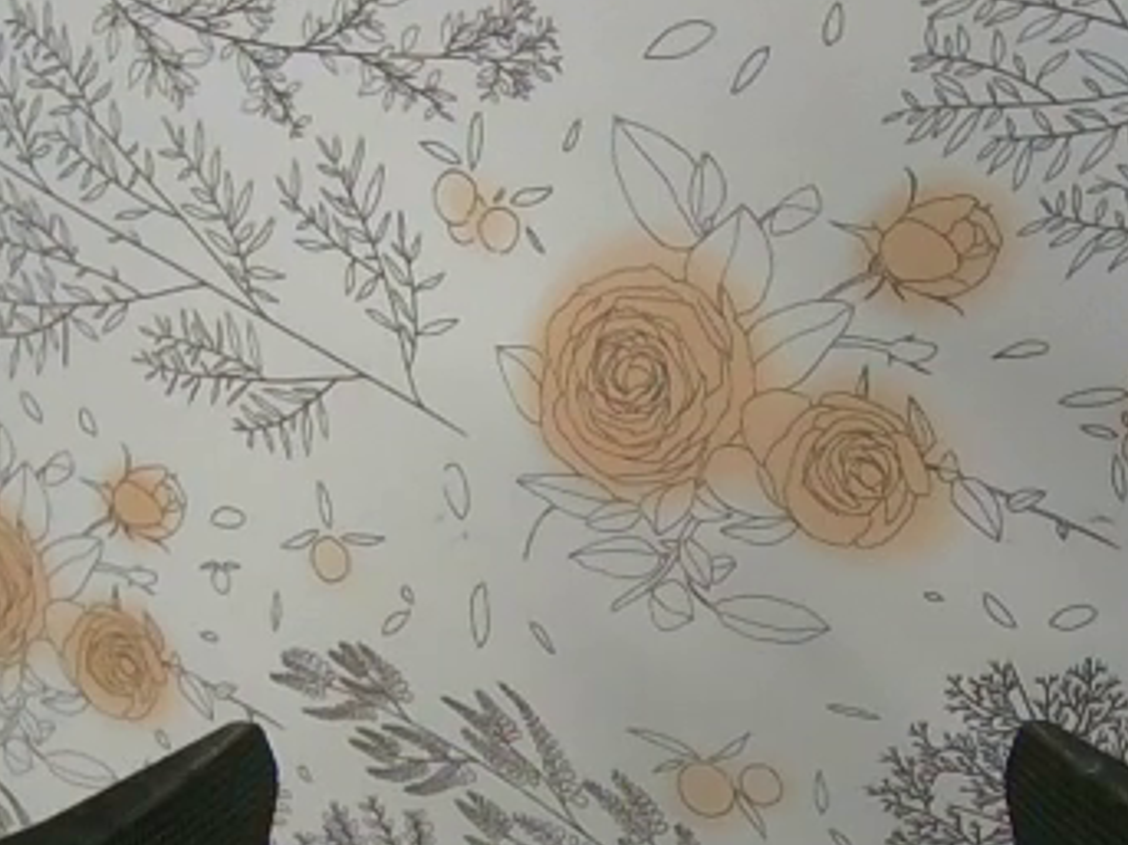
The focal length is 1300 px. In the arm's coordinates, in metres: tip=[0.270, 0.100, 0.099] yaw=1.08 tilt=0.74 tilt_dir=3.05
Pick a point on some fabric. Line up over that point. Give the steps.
Fabric: pixel (629, 310)
Spot straight below the gripper: (812, 600)
Error right in the picture ≈ -0.034 m
Error up in the picture ≈ 0.051 m
Picture right, in the arm's axes = (cos(yaw), sin(yaw)) = (cos(1.08), sin(1.08)) = (0.471, 0.882)
Picture up, in the arm's axes = (-sin(yaw), cos(yaw)) = (-0.882, 0.471)
Move = error right · picture right + error up · picture up = -0.034 · (0.471, 0.882) + 0.051 · (-0.882, 0.471) = (-0.061, -0.006) m
Goal = tip + move = (0.270, 0.100) + (-0.061, -0.006) = (0.209, 0.094) m
Distance to move = √((-0.061)² + (-0.006)²) = 0.061 m
Already lined up (within 0.02 m)? 0.061 ≥ 0.02, so no
